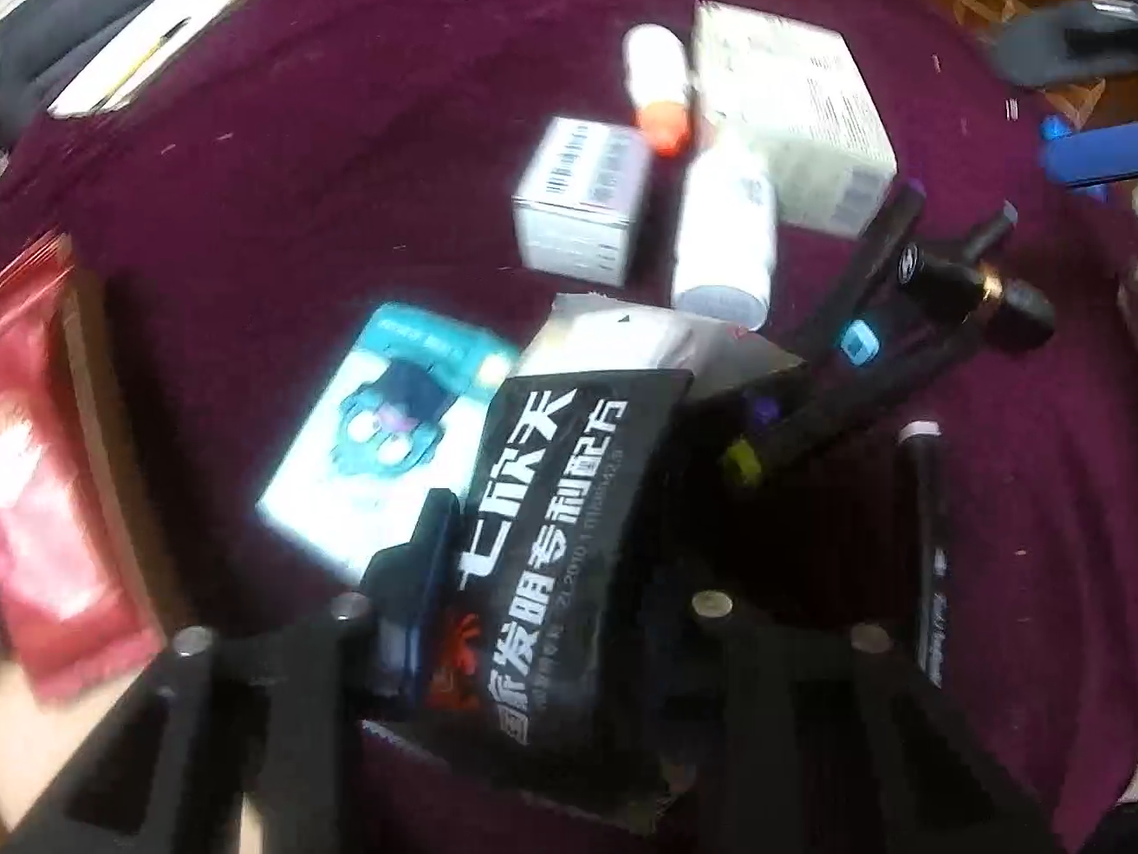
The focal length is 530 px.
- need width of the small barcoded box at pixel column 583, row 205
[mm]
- 39 millimetres.
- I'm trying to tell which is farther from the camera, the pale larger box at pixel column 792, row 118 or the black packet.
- The pale larger box.
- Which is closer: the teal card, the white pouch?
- The white pouch.
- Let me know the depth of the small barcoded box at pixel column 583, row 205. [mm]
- 154 millimetres.
